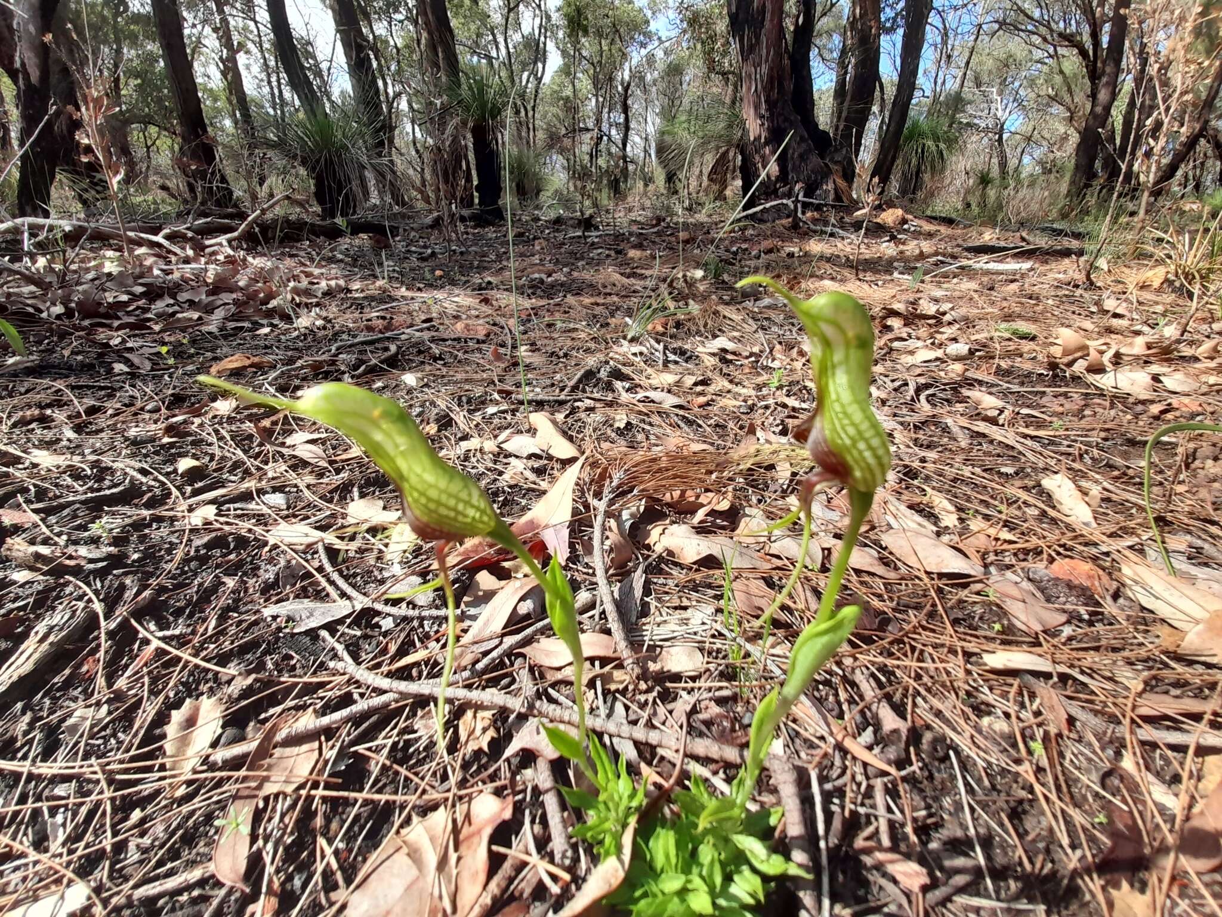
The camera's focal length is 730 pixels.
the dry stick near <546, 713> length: 0.119 m
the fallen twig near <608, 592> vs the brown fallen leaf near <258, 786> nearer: the brown fallen leaf
